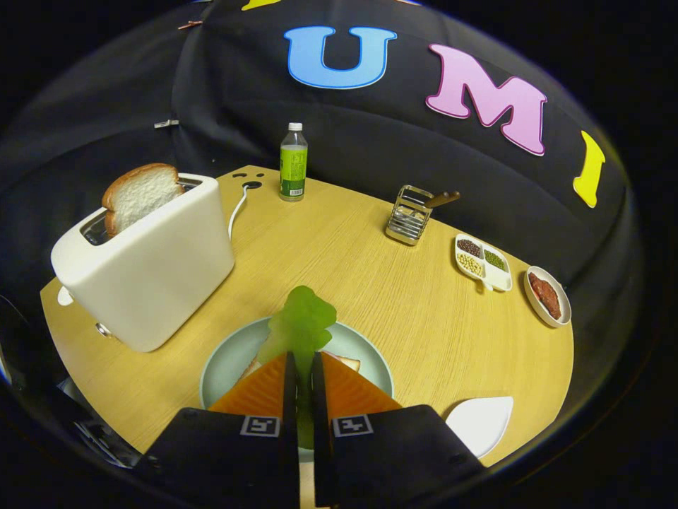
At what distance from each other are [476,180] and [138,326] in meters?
0.758

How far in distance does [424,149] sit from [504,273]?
399 millimetres

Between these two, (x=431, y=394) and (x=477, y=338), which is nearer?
(x=431, y=394)

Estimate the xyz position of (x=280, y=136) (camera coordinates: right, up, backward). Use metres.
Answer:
(-0.175, 0.443, -0.642)

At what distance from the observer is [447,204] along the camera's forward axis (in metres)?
0.601

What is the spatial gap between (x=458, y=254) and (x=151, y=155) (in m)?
1.013

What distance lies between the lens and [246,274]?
341mm

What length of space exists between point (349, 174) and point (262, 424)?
0.690 metres

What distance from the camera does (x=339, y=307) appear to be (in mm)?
322

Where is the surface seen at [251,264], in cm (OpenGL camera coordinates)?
(-14.2, -1.9, -35.9)

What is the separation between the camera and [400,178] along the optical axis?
606 millimetres

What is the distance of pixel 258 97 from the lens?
0.555 metres

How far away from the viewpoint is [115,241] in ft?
0.415

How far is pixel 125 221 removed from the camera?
0.140m

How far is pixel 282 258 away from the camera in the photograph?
0.384 metres

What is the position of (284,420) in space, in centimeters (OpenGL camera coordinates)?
(-1.8, -7.2, -6.4)

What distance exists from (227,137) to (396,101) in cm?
61.0

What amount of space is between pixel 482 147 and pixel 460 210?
22.3 cm

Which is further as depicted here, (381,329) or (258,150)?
(258,150)

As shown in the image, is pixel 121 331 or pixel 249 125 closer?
pixel 121 331

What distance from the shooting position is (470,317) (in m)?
0.340

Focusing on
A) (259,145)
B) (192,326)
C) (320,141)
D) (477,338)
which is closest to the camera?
(192,326)

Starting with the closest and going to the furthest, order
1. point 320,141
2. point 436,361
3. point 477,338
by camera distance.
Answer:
point 436,361, point 477,338, point 320,141
